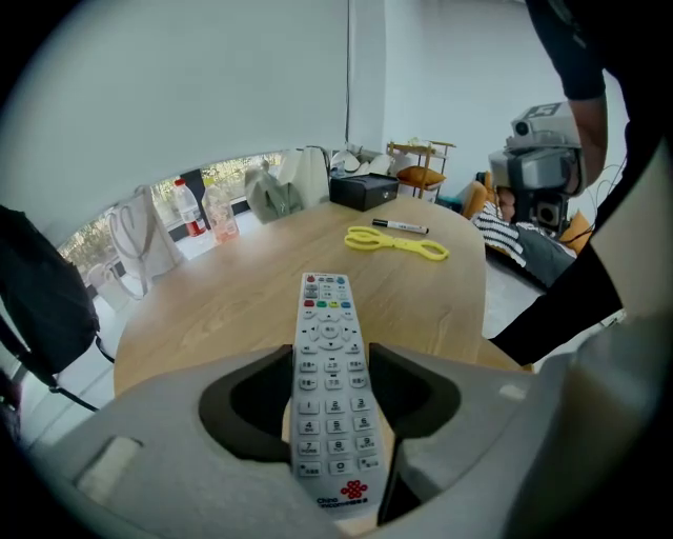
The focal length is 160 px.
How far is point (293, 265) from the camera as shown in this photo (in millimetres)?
280

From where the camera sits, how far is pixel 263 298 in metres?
0.22

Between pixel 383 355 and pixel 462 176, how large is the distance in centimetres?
205.0

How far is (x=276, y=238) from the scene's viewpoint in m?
0.35

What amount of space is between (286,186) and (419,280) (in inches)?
18.63

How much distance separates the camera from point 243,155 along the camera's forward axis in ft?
1.64

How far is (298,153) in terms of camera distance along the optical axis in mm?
503

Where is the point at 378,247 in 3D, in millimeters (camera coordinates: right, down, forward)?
(92, -39, 323)

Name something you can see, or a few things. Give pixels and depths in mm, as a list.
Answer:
- remote [324,311]: 121 mm

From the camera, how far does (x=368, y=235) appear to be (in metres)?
0.35

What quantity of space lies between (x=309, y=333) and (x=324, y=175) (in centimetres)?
58.5

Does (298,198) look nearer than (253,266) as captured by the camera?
No

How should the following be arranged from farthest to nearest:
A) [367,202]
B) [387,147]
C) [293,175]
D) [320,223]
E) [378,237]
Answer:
1. [387,147]
2. [293,175]
3. [367,202]
4. [320,223]
5. [378,237]

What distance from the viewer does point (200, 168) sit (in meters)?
0.41

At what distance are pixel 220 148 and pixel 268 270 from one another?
1.785 feet

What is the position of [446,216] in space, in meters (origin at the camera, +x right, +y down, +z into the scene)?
(0.410, -0.183, 0.494)

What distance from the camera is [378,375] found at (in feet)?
0.27

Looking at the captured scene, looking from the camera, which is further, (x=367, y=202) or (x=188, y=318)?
(x=367, y=202)
